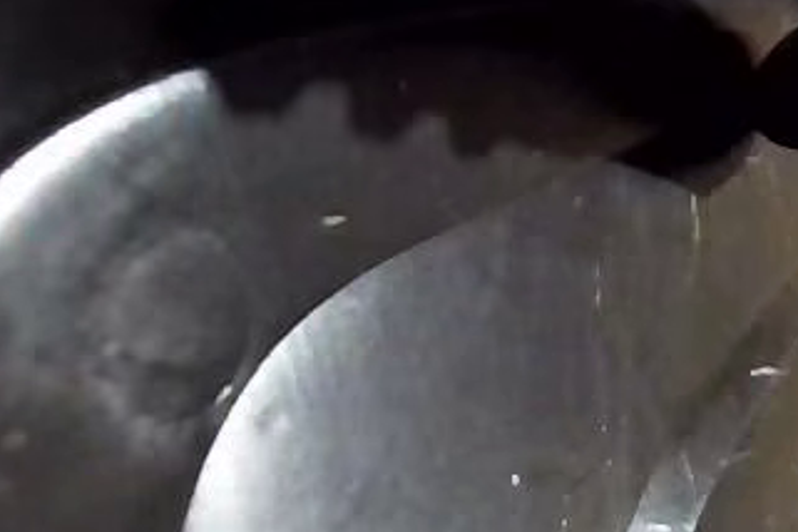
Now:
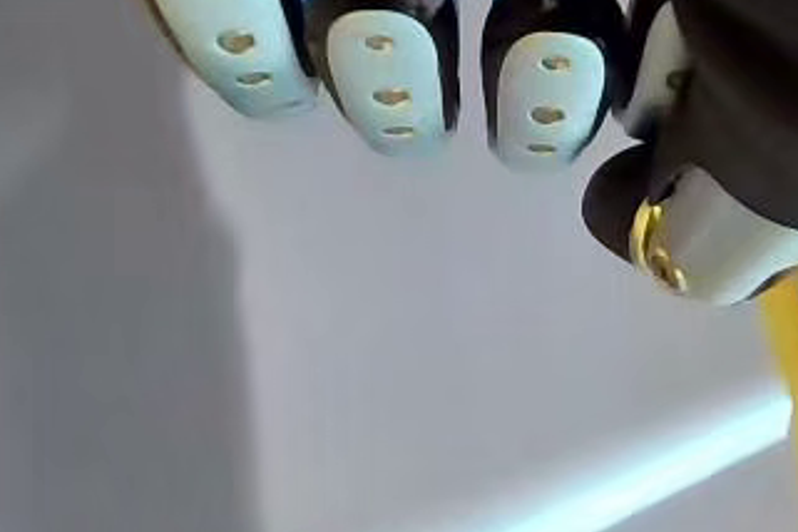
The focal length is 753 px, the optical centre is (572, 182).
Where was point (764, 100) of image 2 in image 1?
on the gripper
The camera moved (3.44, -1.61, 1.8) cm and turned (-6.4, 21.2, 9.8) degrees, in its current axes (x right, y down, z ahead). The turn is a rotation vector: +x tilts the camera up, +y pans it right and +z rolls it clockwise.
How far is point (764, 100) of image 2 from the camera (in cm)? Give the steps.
Same point in image 1: it moves with the camera, so can't triangulate
Estimated depth ≈ 7.6 cm
